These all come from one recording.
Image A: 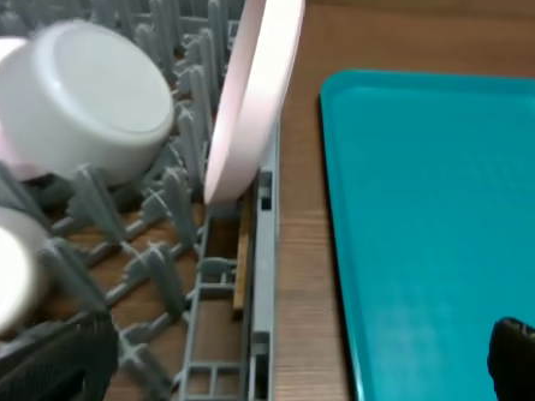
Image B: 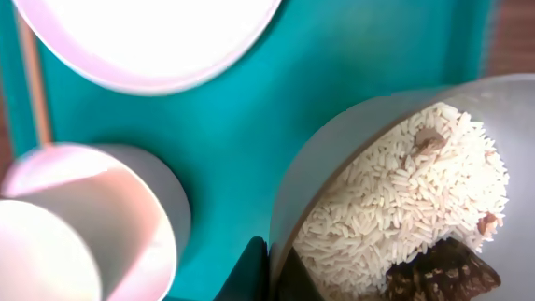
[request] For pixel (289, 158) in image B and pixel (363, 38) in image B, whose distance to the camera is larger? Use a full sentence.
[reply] Seen from the camera, of pixel (289, 158) in image B and pixel (363, 38) in image B the further one is pixel (289, 158) in image B.
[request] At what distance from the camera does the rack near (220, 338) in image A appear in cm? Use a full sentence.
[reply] In camera coordinates, the rack near (220, 338) in image A has a depth of 26.6 cm.
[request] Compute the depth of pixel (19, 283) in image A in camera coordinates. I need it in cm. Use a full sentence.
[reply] Pixel (19, 283) in image A appears at a camera distance of 18.7 cm.
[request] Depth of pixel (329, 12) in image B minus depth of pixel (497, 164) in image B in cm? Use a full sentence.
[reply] Along the optical axis, pixel (329, 12) in image B is offset behind pixel (497, 164) in image B by 5.1 cm.
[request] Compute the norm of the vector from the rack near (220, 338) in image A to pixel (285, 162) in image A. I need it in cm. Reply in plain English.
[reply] Straight-line distance, the rack near (220, 338) in image A to pixel (285, 162) in image A: 17.1 cm.
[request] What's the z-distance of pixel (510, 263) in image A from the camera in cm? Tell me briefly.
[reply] The depth of pixel (510, 263) in image A is 30.9 cm.
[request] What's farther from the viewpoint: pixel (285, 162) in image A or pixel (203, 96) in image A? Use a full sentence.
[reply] When pixel (285, 162) in image A and pixel (203, 96) in image A are compared by camera distance, the farther is pixel (285, 162) in image A.
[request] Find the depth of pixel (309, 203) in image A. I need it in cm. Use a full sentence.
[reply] Seen from the camera, pixel (309, 203) in image A lies at a depth of 34.1 cm.
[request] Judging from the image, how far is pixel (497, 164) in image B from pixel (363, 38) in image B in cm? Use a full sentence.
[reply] The segment joining pixel (497, 164) in image B and pixel (363, 38) in image B has a length of 9.9 cm.
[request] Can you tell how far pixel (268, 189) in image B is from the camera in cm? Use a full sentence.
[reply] The picture puts pixel (268, 189) in image B at a depth of 21.6 cm.
